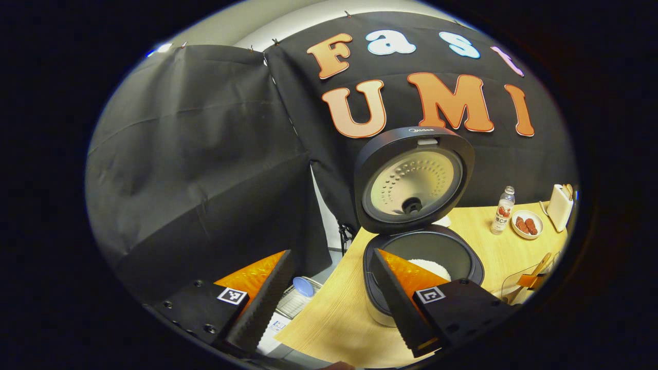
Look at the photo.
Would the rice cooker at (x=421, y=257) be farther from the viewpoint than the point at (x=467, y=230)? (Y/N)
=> N.
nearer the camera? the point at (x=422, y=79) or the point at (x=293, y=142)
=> Should be the point at (x=422, y=79).
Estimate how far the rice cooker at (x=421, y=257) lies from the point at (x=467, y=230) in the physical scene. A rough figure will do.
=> It comes to 281 millimeters.
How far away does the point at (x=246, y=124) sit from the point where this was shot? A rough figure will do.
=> It's about 636 millimeters away.
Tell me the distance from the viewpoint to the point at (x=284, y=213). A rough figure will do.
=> Somewhere near 819 millimeters.
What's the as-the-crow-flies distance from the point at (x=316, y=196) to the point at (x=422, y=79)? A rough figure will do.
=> Around 996 millimeters, point to point.
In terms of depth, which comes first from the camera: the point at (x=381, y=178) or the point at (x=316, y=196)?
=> The closer one is the point at (x=381, y=178).
